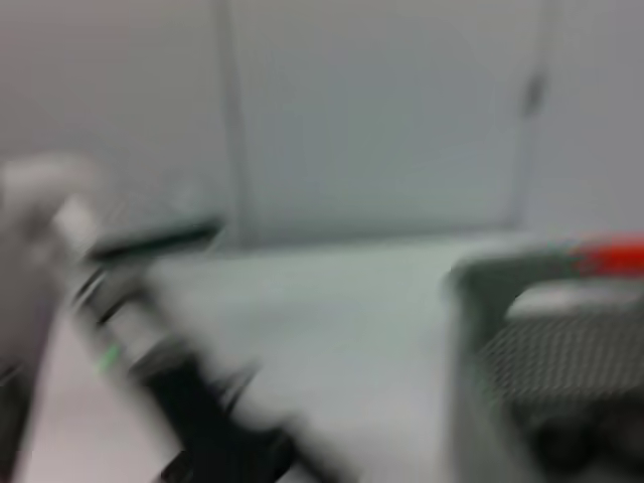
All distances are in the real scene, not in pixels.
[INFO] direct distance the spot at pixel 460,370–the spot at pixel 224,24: 18.4 in.
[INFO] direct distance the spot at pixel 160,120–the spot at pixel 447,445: 19.1 in.
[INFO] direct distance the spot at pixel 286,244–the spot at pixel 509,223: 12.4 in.
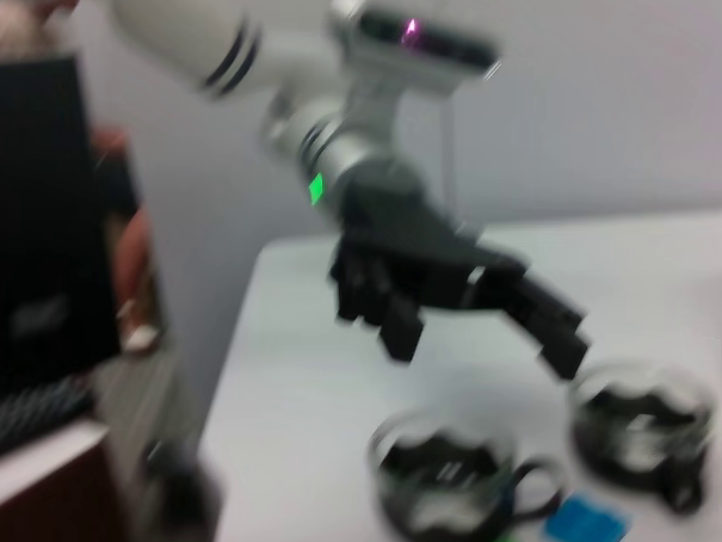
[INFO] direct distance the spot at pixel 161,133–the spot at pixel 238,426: 18.4 in.
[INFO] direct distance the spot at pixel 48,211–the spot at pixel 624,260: 22.3 in.
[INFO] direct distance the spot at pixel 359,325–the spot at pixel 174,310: 15.9 in.
